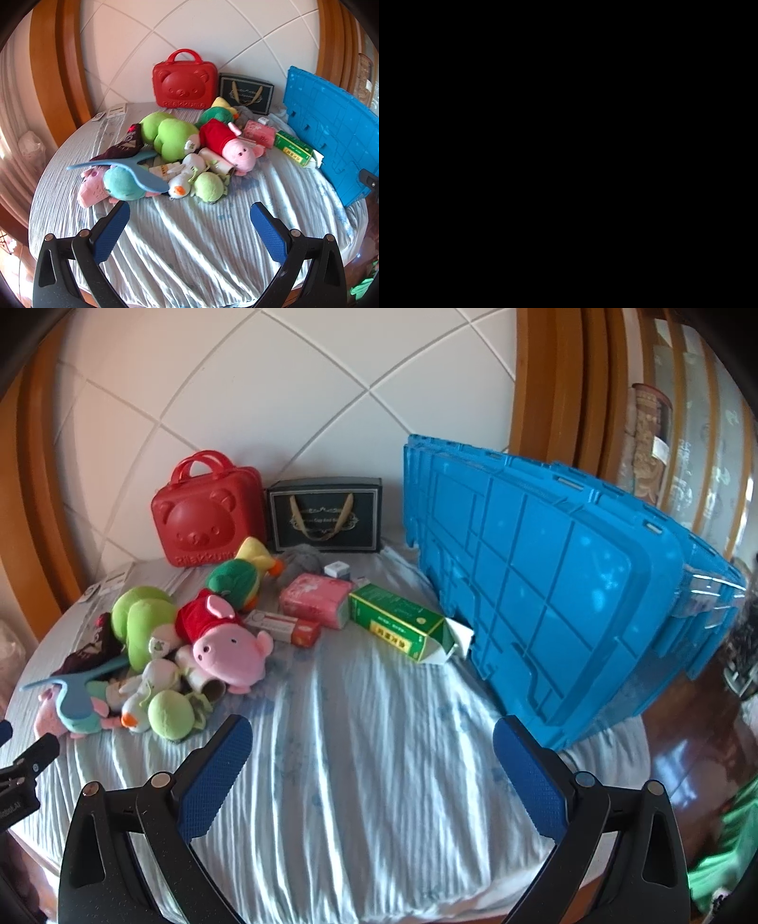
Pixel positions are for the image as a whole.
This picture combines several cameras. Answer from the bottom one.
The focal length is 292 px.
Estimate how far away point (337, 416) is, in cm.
61.1
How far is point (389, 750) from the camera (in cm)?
32.6
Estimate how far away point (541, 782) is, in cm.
6.7
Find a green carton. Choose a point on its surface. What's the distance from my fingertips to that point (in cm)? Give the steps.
Where the fingertips would meet: at (377, 711), depth ≈ 12.9 cm
Green carton: at (402, 623), depth ≈ 43.2 cm
Ahead = object depth - fingertip depth = 43.2 - 12.9 = 30.3 cm
Right of the fingertips ≈ 4.0 cm
Down from the fingertips ≈ -4.8 cm
Distance = sqrt(ahead^2 + right^2 + down^2) = sqrt(30.3^2 + 4.0^2 + (-4.8)^2) = 30.9 cm
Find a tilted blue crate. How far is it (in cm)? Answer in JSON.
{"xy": [559, 593], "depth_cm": 18.6}
